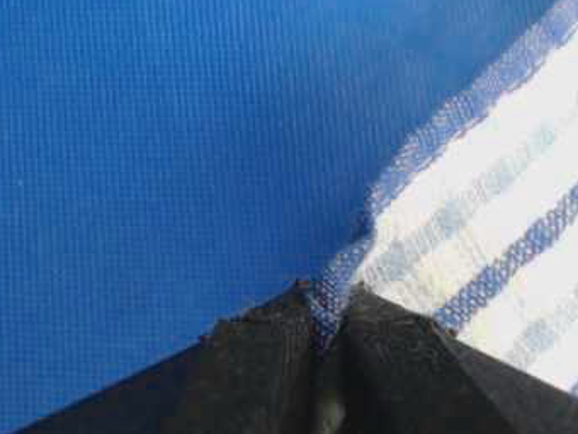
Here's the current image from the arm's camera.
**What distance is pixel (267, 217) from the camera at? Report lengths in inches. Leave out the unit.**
8.2

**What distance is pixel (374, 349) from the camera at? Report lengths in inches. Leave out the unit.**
4.6

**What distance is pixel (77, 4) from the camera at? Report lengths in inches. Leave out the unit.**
8.6

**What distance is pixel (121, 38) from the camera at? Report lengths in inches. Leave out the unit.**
8.5

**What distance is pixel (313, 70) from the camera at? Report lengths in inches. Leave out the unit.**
8.5

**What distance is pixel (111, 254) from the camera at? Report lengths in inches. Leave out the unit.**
8.0

